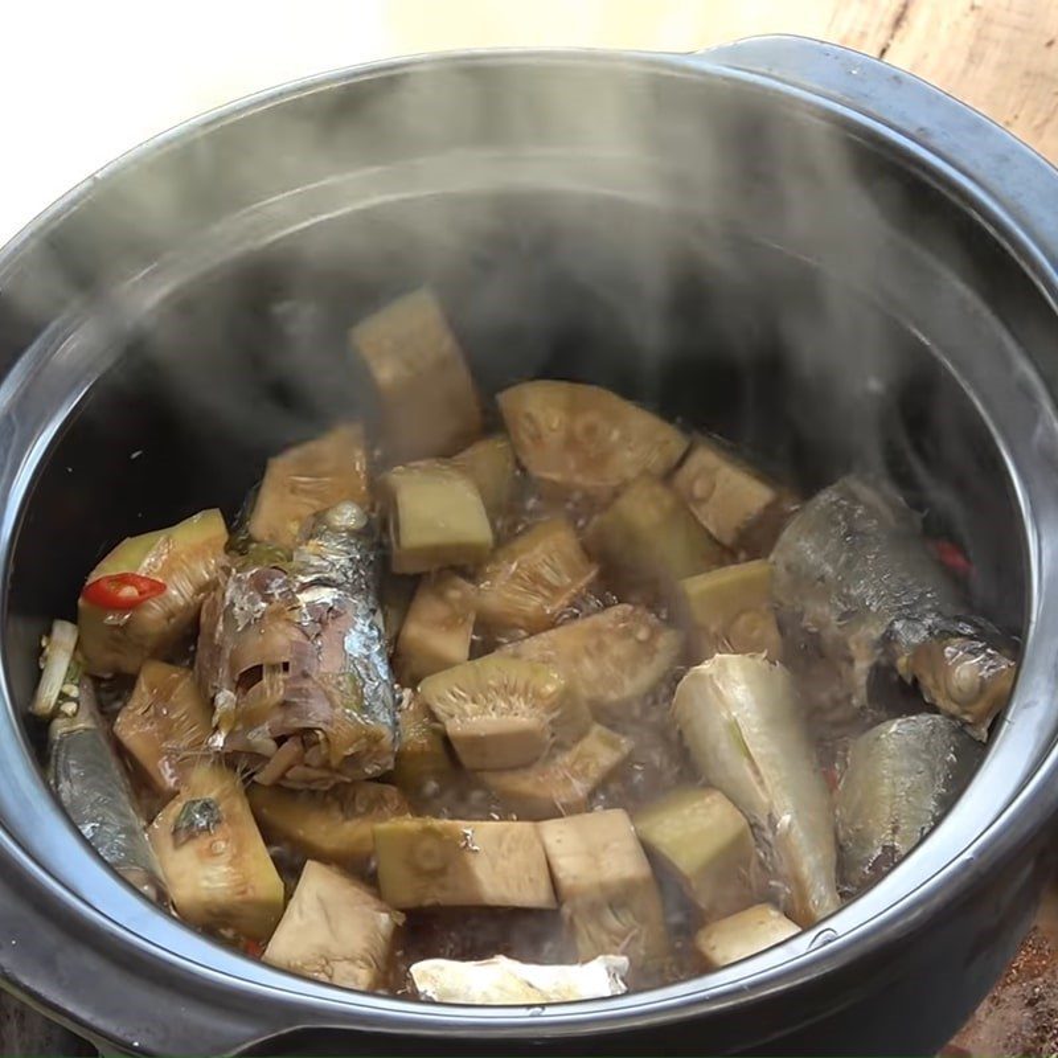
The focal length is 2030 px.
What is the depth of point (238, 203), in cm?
45.2
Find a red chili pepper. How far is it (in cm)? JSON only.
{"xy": [122, 590], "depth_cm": 44.4}
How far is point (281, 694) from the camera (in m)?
0.412
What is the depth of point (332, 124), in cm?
45.2
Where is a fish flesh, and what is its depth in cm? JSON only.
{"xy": [302, 657], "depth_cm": 41.5}
